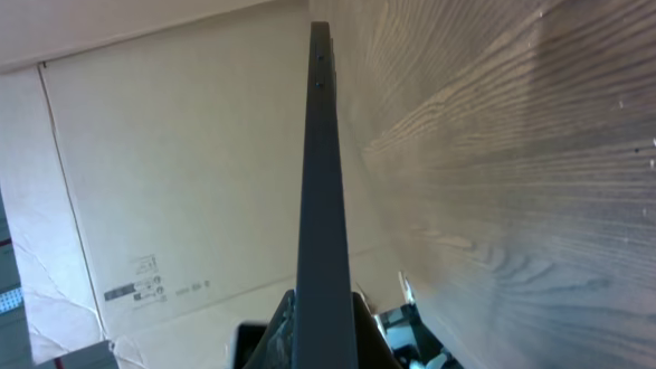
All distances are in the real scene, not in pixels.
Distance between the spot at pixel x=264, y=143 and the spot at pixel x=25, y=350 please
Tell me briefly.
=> Roughly 263.8 cm in a straight line.
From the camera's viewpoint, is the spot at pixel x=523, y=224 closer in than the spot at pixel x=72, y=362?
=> yep
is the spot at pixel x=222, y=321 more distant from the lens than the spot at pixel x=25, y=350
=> nope
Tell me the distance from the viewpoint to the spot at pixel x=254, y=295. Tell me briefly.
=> The camera is 85.6 cm from the spot at pixel x=254, y=295.
